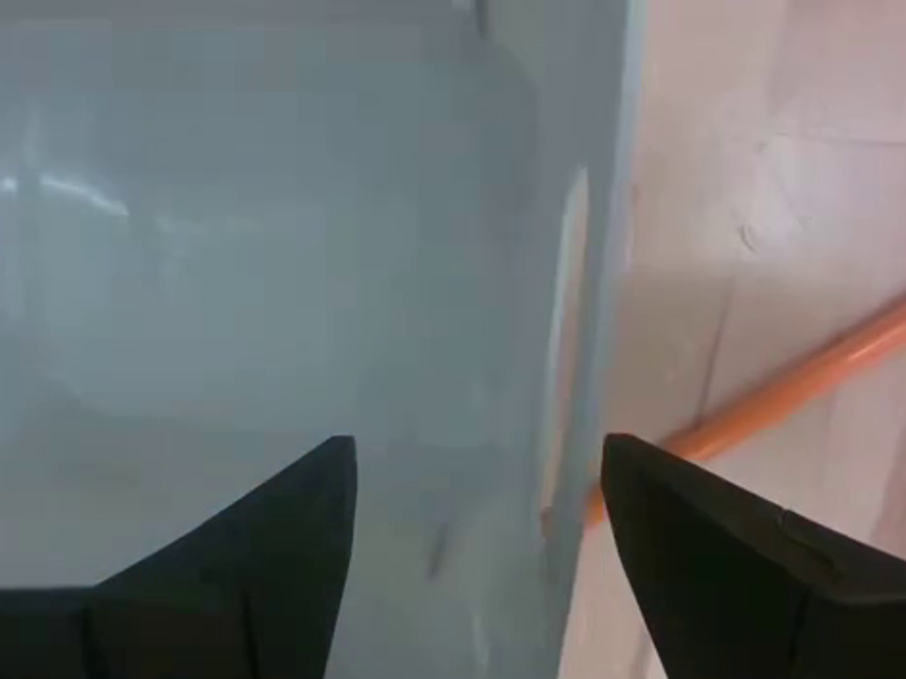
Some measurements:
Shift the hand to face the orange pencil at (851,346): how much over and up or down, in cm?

right: 8.7 cm, up: 0.7 cm

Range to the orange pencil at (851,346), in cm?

~13.9 cm

